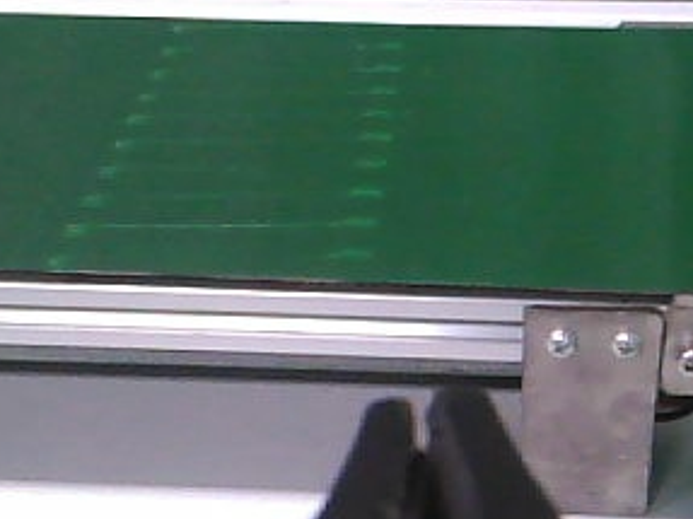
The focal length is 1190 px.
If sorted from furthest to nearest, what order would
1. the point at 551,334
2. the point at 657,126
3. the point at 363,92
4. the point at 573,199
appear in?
the point at 363,92 → the point at 657,126 → the point at 573,199 → the point at 551,334

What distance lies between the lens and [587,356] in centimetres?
29.1

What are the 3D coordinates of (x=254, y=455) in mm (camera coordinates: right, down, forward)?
(-26, 55, 348)

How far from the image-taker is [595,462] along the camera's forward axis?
1.023ft

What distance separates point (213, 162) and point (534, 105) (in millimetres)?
101

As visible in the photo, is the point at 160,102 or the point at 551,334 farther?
the point at 160,102

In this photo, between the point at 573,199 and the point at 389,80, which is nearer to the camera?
the point at 573,199

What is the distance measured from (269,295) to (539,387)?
2.80 inches

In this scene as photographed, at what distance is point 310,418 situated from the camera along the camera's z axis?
1.176 ft

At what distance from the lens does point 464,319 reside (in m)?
0.293

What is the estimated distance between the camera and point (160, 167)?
1.118 ft

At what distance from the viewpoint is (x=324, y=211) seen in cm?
32.0

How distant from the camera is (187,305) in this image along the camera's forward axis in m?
0.299

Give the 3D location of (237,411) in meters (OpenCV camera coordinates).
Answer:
(-0.032, 0.045, 0.362)

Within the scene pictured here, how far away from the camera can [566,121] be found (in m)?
0.353

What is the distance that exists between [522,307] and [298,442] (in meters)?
0.093

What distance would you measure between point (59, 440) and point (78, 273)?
7.4 centimetres

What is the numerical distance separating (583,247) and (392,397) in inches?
3.54

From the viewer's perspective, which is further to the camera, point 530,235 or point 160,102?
point 160,102

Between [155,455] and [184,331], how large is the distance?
61 mm

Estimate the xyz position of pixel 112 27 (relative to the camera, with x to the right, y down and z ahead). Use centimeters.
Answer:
(-8.1, -8.1, 41.4)

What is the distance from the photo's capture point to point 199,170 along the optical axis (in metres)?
0.339

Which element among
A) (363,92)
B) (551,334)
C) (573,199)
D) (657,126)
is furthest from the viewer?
(363,92)
